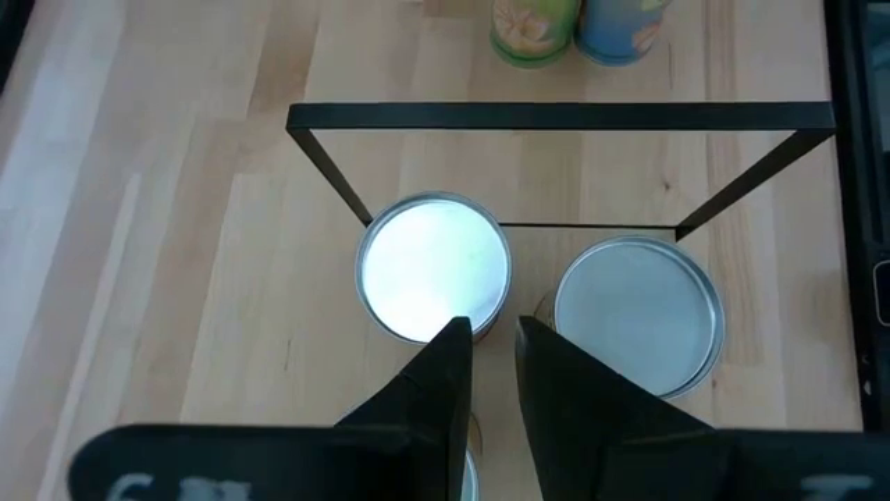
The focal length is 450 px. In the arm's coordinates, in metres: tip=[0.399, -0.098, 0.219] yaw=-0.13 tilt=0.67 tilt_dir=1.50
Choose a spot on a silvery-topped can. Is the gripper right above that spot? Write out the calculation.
Silvery-topped can: pixel (640, 313)
Where the gripper would land: (478, 379)
Offset right in the image ≈ 0.066 m
Offset up in the image ≈ 0.020 m
Image right, in the arm's axes = (cos(yaw), sin(yaw)) = (cos(-0.13), sin(-0.13)) = (0.992, -0.130)
Image up, in the arm's axes = (-sin(yaw), cos(yaw)) = (0.130, 0.992)
Move = offset right * image right + offset up * image up = 0.066 * (0.992, -0.130) + 0.020 * (0.130, 0.992) = (0.068, 0.011) m
Target = tip + move = (0.399, -0.098) + (0.068, 0.011) = (0.467, -0.087) m
Length of the move = sqrt(0.068^2 + 0.011^2) = 0.069 m
Lined up (within 0.02 m)? 0.069 >= 0.02, so no
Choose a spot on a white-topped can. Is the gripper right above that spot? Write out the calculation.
White-topped can: pixel (434, 267)
Where the gripper would land: (478, 379)
Offset right in the image ≈ -0.020 m
Offset up in the image ≈ 0.040 m
Image right, in the arm's axes = (cos(yaw), sin(yaw)) = (cos(-0.13), sin(-0.13)) = (0.992, -0.130)
Image up, in the arm's axes = (-sin(yaw), cos(yaw)) = (0.130, 0.992)
Move = offset right * image right + offset up * image up = -0.020 * (0.992, -0.130) + 0.040 * (0.130, 0.992) = (-0.015, 0.042) m
Target = tip + move = (0.399, -0.098) + (-0.015, 0.042) = (0.384, -0.056) m
Length of the move = sqrt((-0.015)^2 + 0.042^2) = 0.045 m
Lined up (within 0.02 m)? 0.045 >= 0.02, so no
